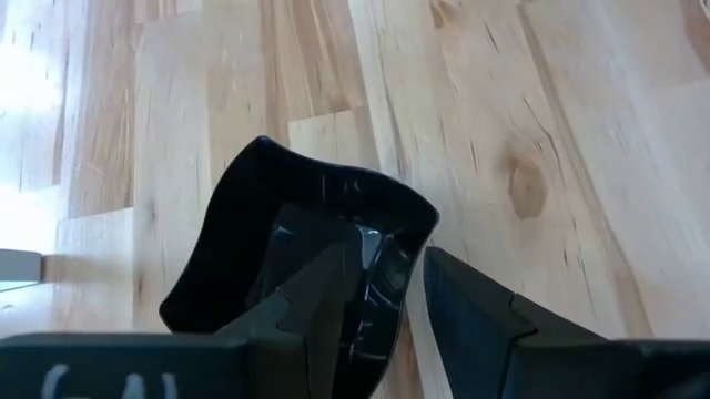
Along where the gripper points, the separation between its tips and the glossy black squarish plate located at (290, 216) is 5.4 centimeters.
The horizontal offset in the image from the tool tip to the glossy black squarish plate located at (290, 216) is 4.1 centimeters to the left.
